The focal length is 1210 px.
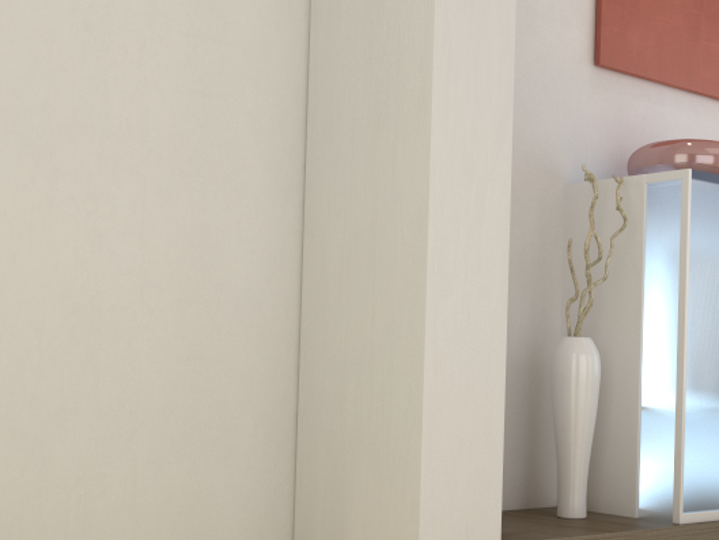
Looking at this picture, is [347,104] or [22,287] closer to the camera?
[22,287]

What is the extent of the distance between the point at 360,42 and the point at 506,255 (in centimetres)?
89

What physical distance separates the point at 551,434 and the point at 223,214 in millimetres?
1784

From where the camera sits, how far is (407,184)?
3938 millimetres

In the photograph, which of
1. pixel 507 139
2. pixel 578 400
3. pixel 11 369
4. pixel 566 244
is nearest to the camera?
pixel 11 369

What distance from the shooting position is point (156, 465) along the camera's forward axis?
4043 millimetres

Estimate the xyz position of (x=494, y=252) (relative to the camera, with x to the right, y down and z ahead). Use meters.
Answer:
(0.45, -0.06, 3.99)

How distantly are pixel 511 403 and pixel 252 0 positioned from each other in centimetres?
190

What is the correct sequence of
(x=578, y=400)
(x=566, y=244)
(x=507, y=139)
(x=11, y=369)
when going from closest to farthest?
(x=11, y=369)
(x=507, y=139)
(x=578, y=400)
(x=566, y=244)

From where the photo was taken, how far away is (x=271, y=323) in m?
4.33

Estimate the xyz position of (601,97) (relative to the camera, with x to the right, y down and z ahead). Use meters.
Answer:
(1.08, -0.77, 5.37)

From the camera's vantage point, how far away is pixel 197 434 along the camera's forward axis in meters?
4.14

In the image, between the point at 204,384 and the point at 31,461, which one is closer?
the point at 31,461

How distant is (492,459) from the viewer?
395 cm

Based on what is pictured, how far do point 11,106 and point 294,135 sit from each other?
1008 millimetres

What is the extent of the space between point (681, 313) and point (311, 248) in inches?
57.9

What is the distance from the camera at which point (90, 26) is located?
3.99 m

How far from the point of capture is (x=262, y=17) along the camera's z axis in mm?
4368

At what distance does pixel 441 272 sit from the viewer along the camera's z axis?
3.85m

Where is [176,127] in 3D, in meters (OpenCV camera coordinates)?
(-0.60, -0.47, 4.15)

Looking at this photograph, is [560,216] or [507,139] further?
[560,216]

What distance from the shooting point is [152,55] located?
4.11 m

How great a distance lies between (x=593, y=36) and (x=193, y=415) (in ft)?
8.28
